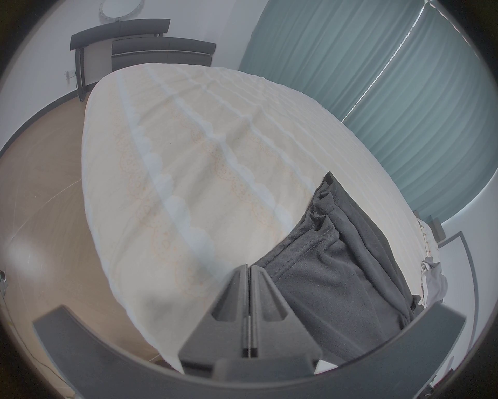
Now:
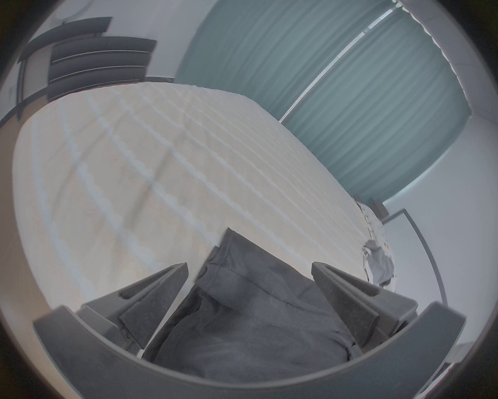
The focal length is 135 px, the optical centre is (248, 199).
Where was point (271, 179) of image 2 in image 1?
[346, 159]
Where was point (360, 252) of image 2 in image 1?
[419, 266]
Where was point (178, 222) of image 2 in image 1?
[276, 157]
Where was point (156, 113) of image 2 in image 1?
[240, 87]
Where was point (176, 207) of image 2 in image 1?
[273, 146]
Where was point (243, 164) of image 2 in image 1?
[322, 140]
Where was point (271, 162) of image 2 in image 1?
[344, 148]
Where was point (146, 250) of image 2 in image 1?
[244, 168]
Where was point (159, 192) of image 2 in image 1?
[256, 132]
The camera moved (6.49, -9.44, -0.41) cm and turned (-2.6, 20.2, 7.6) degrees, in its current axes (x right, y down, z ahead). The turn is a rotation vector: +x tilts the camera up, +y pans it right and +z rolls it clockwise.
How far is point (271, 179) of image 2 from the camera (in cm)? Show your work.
In image 1: (346, 159)
Lens distortion: too large to triangulate
Depth by eye ≈ 38.6 cm
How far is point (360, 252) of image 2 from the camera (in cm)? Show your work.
In image 1: (419, 266)
Lens distortion: too large to triangulate
Depth by eye ≈ 53.8 cm
